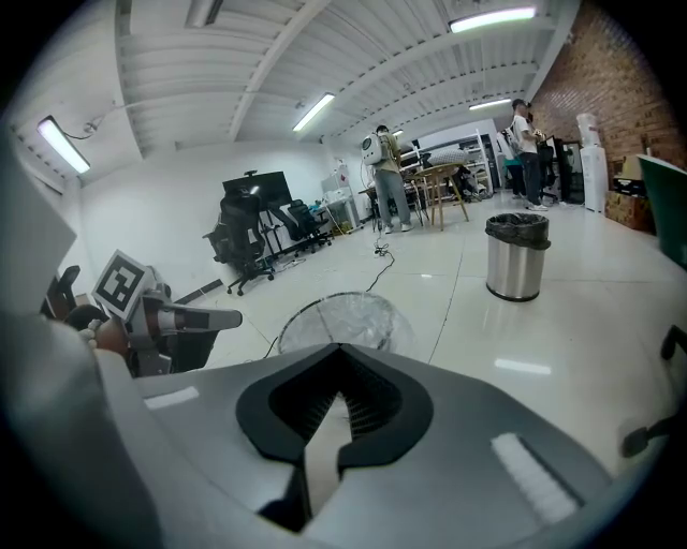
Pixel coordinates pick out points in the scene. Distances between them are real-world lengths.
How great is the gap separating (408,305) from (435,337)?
0.730 feet

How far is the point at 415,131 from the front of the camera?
4.141 meters

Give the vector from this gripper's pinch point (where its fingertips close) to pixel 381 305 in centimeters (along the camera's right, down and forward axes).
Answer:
(9.0, 2.2, 22.0)

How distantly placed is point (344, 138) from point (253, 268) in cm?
508.0

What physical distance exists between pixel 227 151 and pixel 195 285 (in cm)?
277.1

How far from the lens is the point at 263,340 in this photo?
2.459 feet

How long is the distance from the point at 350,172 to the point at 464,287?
5.351 m

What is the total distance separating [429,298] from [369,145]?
205.3 cm

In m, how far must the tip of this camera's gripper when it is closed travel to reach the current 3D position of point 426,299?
0.702

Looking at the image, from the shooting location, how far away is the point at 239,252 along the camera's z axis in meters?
1.594

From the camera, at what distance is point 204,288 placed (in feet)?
7.913

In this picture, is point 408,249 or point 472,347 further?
point 408,249

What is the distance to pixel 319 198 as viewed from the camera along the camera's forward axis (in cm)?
413.3

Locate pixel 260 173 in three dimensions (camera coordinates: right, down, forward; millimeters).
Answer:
(-1789, -2118, 3042)

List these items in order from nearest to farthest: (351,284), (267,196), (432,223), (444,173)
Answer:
(351,284), (444,173), (432,223), (267,196)

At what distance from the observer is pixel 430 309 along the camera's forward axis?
61.4 centimetres

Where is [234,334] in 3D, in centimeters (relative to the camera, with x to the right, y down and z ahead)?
(-67.8, 41.2, 87.7)

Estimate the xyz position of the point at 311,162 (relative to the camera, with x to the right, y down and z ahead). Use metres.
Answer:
(-0.815, -2.927, 3.930)

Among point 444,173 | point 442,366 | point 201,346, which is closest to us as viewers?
point 201,346

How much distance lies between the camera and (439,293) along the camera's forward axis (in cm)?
69.2

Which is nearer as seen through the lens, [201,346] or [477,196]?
[201,346]

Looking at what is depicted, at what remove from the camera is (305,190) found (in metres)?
3.842

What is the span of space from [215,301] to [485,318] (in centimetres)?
244.9

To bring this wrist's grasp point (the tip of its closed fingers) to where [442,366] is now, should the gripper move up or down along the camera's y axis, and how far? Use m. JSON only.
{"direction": "down", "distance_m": 0.225}

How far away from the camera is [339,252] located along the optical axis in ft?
6.810

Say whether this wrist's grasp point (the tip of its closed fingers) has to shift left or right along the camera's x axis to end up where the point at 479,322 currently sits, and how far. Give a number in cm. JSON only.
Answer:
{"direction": "right", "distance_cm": 49.6}

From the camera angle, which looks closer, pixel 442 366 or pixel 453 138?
pixel 442 366
